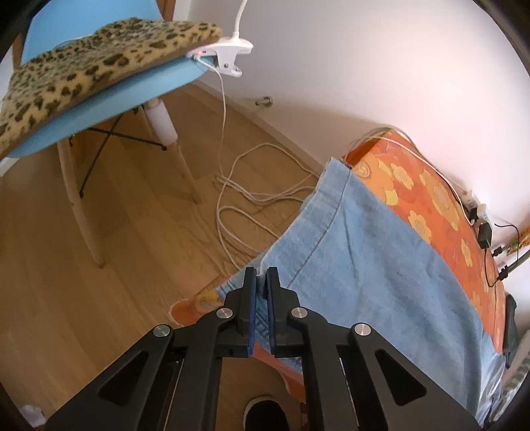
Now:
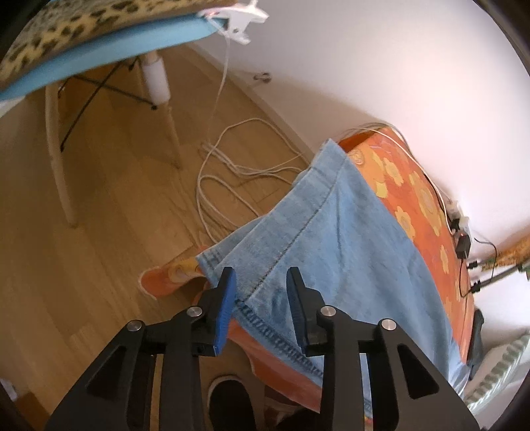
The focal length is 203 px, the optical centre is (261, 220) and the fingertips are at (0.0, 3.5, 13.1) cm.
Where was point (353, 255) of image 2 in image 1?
[367, 269]
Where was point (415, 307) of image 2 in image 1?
[439, 308]
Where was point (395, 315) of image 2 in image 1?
[417, 321]
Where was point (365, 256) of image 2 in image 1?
[380, 267]
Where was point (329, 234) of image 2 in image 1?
[340, 252]
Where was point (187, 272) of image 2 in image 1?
[211, 303]
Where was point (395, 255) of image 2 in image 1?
[410, 261]
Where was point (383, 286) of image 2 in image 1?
[402, 294]
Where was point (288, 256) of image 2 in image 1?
[302, 275]
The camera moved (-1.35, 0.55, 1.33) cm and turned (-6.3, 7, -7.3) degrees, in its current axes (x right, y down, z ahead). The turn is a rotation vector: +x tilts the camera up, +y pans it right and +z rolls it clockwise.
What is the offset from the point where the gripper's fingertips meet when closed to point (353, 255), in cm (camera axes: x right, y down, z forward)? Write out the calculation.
Same point in image 1: (367, 269)
Lens distortion: too large to triangulate
Depth: about 17.8 cm
Right of the camera: about 8.8 cm
Down from the camera: about 3.4 cm
From the fingertips = (right, down, depth) - fingertips = (8.8, 3.4, 17.8) - (0.0, 3.5, 13.1) = (8.8, -0.1, 4.7) cm
Would the fingertips close on that exact spot? no
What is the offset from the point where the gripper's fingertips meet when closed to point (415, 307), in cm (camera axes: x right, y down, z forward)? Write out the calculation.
Same point in image 1: (439, 308)
Lens distortion: too large to triangulate
Depth: about 19.7 cm
Right of the camera: about 21.0 cm
Down from the camera: about 11.8 cm
From the fingertips = (right, down, depth) - fingertips = (21.0, 11.8, 19.7) - (0.0, 3.5, 13.1) = (21.0, 8.3, 6.6) cm
Would the fingertips close on that exact spot? no
